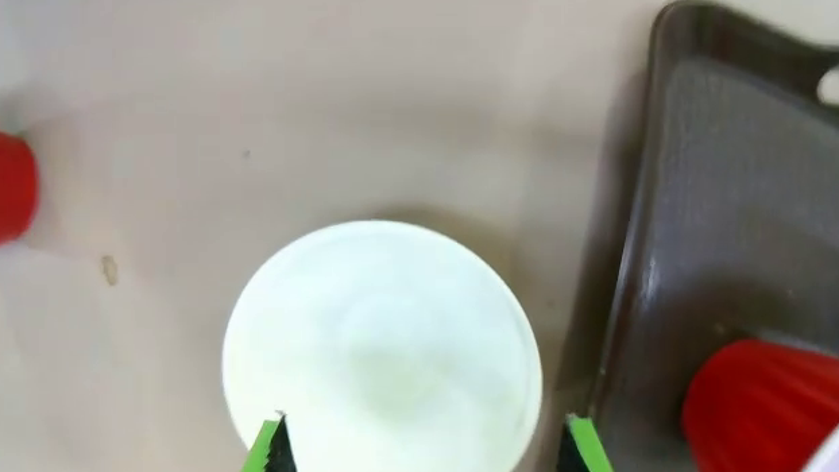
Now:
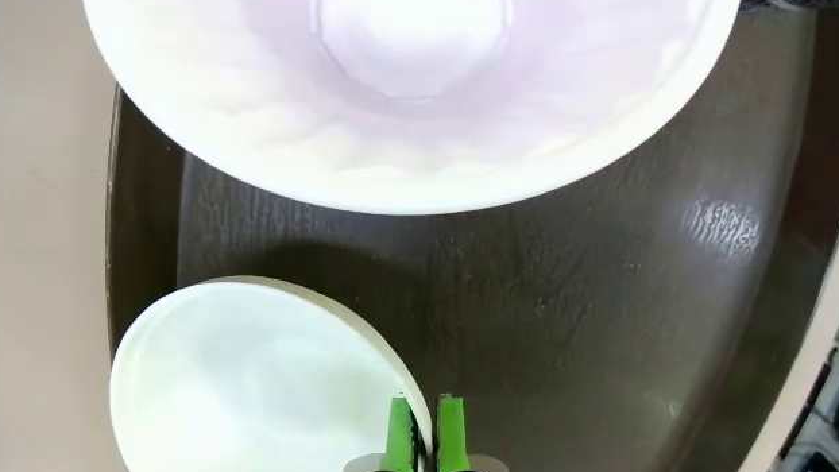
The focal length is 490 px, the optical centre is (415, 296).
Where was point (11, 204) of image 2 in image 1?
out of view
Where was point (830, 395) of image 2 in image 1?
out of view
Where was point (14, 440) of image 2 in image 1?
out of view
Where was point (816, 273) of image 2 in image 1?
out of view
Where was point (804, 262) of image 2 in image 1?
out of view
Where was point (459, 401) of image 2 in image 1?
on the gripper
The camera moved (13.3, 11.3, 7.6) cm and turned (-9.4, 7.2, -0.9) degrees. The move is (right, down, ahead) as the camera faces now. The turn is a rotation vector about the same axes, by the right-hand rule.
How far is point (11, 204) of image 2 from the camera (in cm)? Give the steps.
In image 1: out of view, so can't triangulate
Depth ~ 16.6 cm
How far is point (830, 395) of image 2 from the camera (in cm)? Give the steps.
In image 1: out of view, so can't triangulate
Depth ~ 124.5 cm
